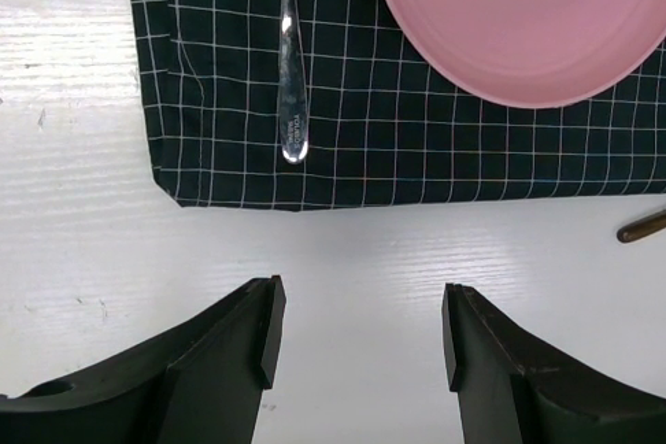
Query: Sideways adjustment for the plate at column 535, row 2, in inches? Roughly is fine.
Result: right by 4
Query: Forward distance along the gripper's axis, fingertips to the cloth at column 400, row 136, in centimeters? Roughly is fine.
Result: 15
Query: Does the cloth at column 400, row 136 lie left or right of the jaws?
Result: right
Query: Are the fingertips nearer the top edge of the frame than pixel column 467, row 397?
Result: yes
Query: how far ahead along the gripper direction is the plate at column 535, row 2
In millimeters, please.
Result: 213
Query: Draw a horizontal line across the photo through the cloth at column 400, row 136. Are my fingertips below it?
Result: yes
